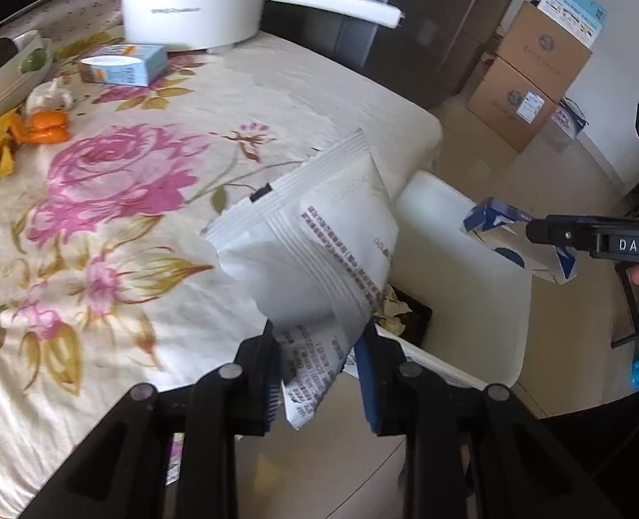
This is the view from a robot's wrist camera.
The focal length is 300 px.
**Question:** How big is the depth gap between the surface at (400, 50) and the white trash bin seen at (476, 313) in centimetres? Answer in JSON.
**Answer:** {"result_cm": 7.2}

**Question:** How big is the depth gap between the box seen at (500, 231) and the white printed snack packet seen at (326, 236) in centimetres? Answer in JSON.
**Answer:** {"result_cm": 8.1}

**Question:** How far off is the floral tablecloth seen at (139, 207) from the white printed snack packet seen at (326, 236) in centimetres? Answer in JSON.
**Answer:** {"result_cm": 16.1}

